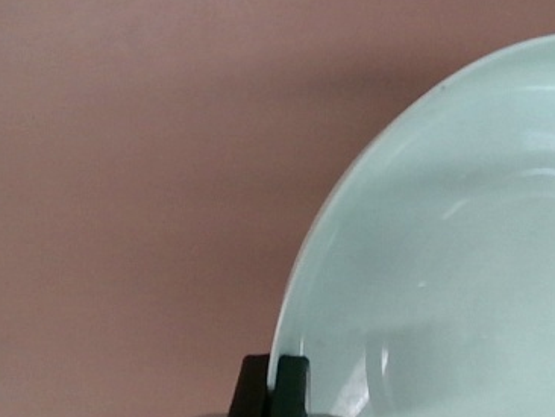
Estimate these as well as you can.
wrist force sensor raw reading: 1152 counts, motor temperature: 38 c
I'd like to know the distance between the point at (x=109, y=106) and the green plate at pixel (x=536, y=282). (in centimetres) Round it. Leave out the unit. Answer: 44
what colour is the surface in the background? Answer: it's a dull pinkish brown.
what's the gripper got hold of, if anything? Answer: the rim of a plate
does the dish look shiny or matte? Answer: it looks shiny, with bright reflections on it.
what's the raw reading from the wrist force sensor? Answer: the wrist force sensor reads 1152 counts.
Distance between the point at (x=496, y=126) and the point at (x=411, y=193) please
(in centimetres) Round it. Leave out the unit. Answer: 3
